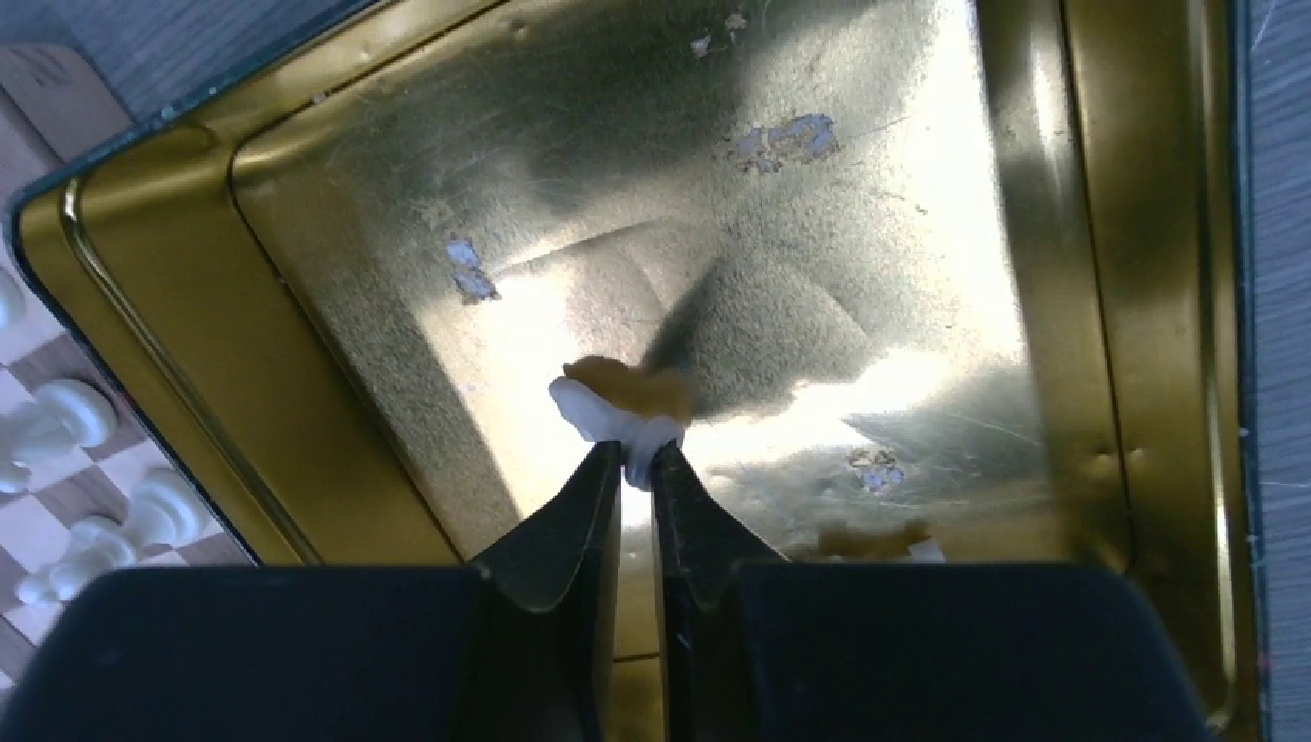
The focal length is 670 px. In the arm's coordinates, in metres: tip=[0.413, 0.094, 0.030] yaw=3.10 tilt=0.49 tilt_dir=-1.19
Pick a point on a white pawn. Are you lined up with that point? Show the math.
White pawn: at (65, 421)
Spot straight below the gripper: (633, 460)
Offset right in the picture ≈ -0.133 m
Offset up in the picture ≈ 0.004 m
Picture right, in the arm's axes = (cos(yaw), sin(yaw)) = (cos(3.10), sin(3.10)) = (-0.999, 0.042)
Picture up, in the arm's axes = (-sin(yaw), cos(yaw)) = (-0.042, -0.999)
Move = offset right × picture right + offset up × picture up = -0.133 × (-0.999, 0.042) + 0.004 × (-0.042, -0.999) = (0.133, -0.010) m
New position = tip + move = (0.413, 0.094) + (0.133, -0.010) = (0.546, 0.084) m
Length of the move = √(0.133² + (-0.010)²) = 0.133 m
Lined up (within 0.02 m)? 0.133 ≥ 0.02, so no
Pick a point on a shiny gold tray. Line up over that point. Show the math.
Shiny gold tray: at (861, 207)
Spot straight below the gripper: (633, 460)
Offset right in the picture ≈ 0.043 m
Offset up in the picture ≈ 0.055 m
Picture right, in the arm's axes = (cos(yaw), sin(yaw)) = (cos(3.10), sin(3.10)) = (-0.999, 0.042)
Picture up, in the arm's axes = (-sin(yaw), cos(yaw)) = (-0.042, -0.999)
Move = offset right × picture right + offset up × picture up = 0.043 × (-0.999, 0.042) + 0.055 × (-0.042, -0.999) = (-0.045, -0.053) m
New position = tip + move = (0.413, 0.094) + (-0.045, -0.053) = (0.368, 0.041) m
Length of the move = √((-0.045)² + (-0.053)²) = 0.070 m
Lined up before the move (within 0.02 m)? 0.070 ≥ 0.02, so no
